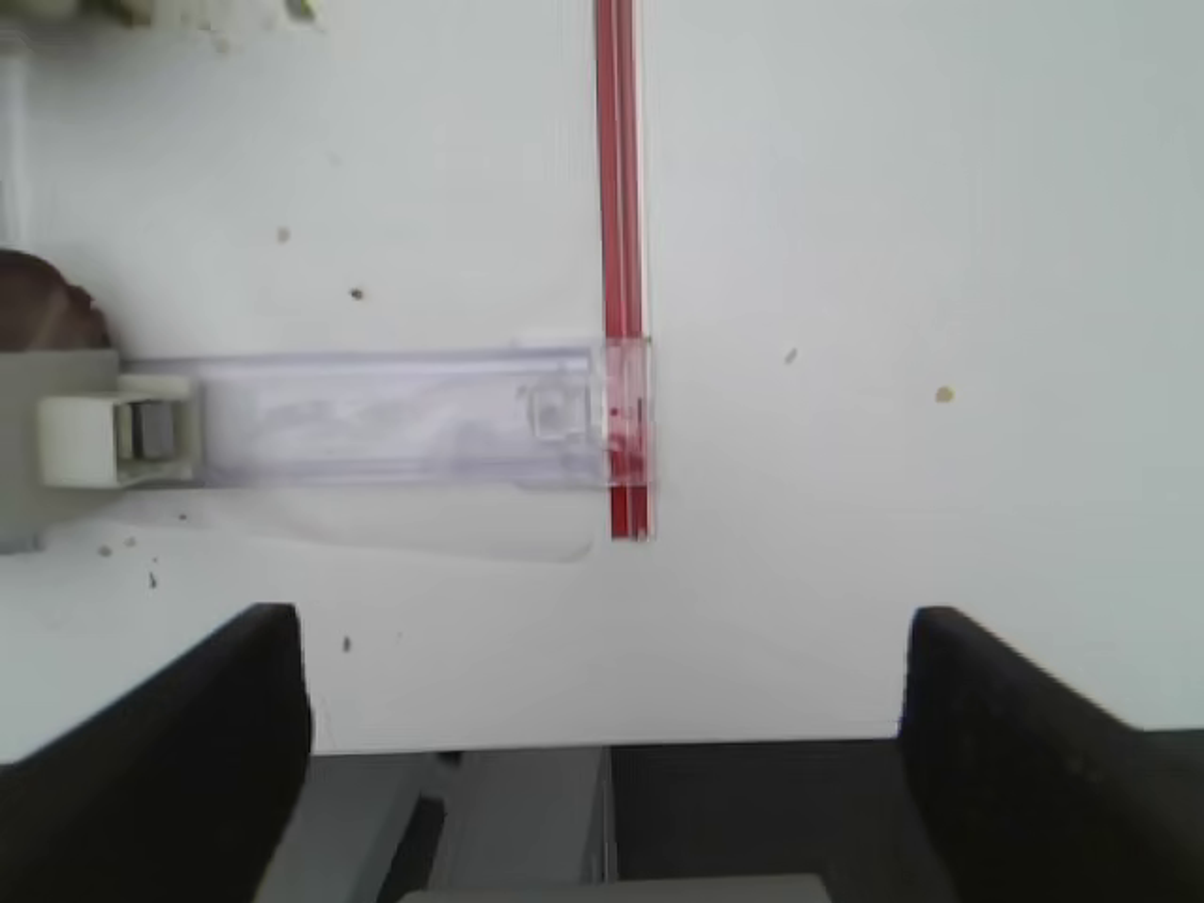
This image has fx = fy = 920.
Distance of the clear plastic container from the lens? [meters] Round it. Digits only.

0.25

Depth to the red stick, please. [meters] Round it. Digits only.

0.24

